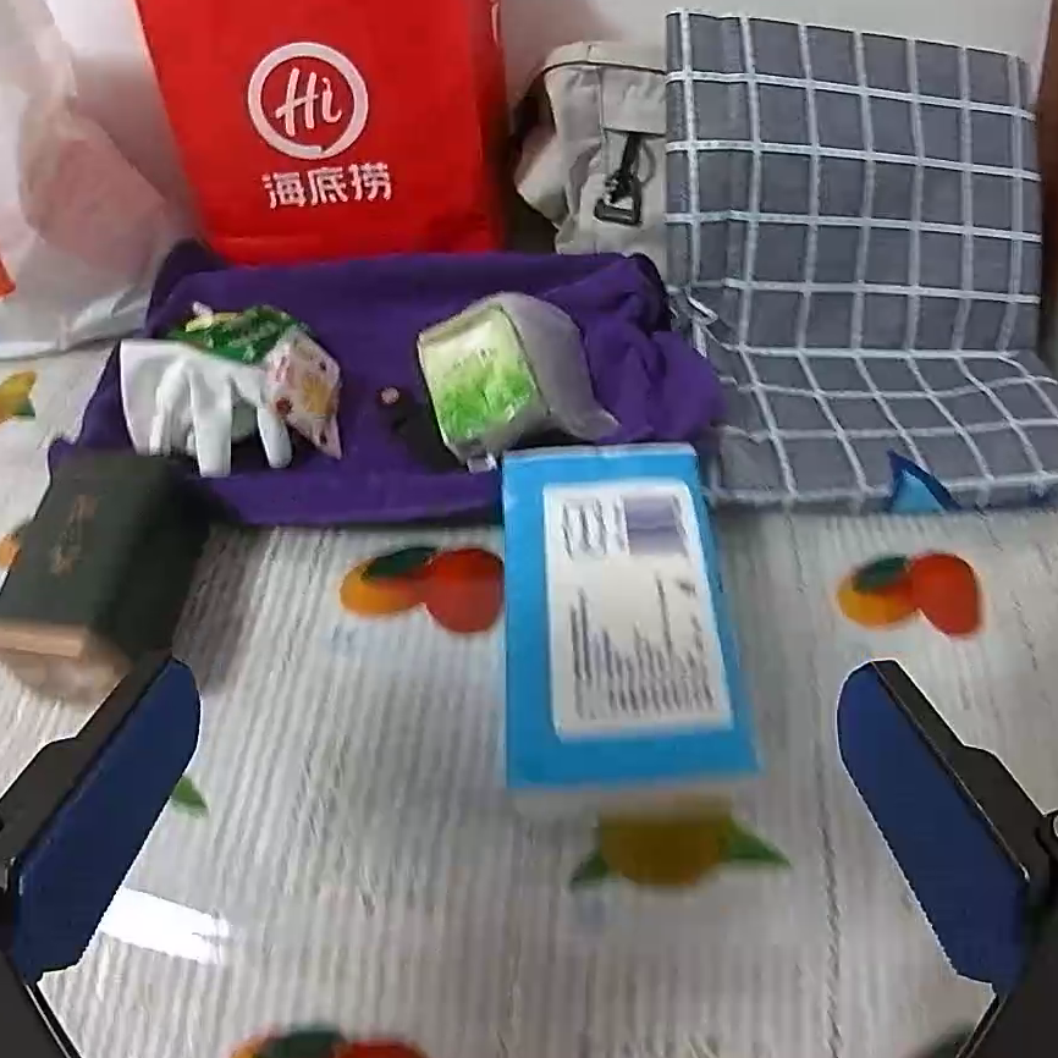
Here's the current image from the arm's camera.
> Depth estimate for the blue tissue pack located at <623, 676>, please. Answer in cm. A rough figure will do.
Approx. 26 cm.
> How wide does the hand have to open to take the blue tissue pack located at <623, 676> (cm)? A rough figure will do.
Approx. 9 cm.
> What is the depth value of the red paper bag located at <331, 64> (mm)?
Approx. 432 mm.
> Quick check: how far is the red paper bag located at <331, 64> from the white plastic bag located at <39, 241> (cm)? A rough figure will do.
Approx. 24 cm.
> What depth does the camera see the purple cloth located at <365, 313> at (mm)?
Approx. 523 mm.
